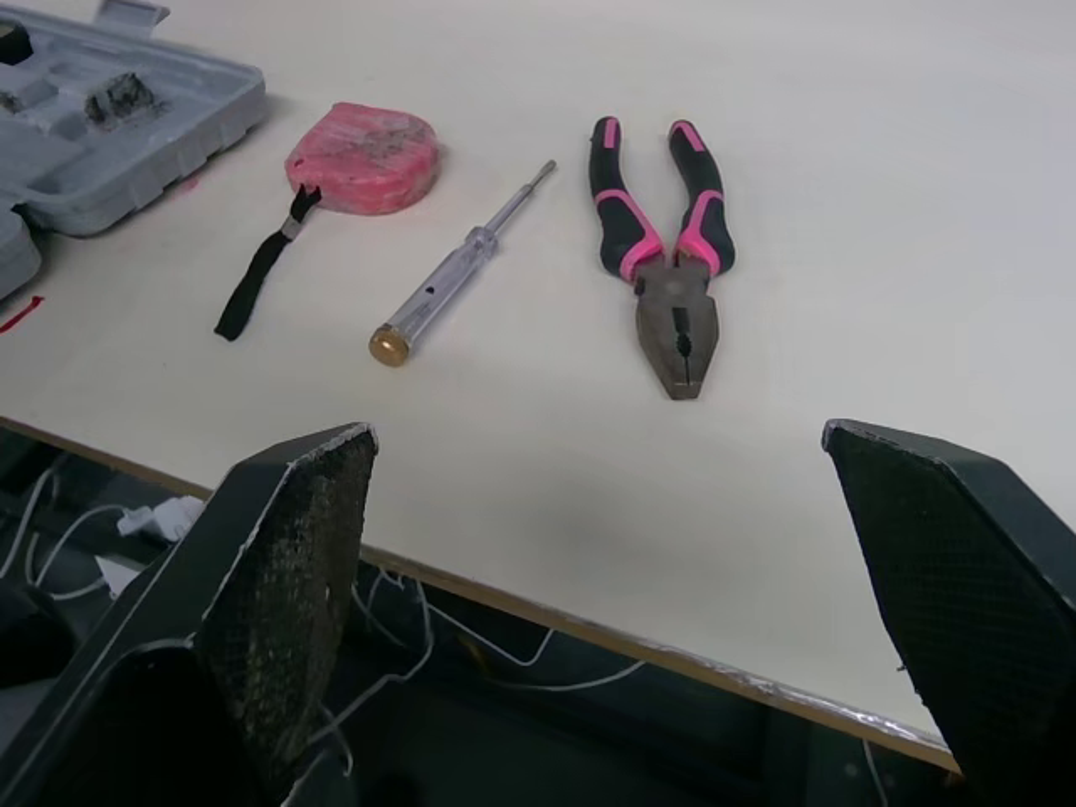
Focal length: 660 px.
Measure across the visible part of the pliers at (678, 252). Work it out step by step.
Actual span: about 4.9 cm
Opposite edges: (603, 264), (733, 245)
Span in the image = sqrt((733 - 603)^2 + (264 - 245)^2) = 131 px
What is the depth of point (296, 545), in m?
0.071
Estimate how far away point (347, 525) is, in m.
0.088
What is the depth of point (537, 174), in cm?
29.2
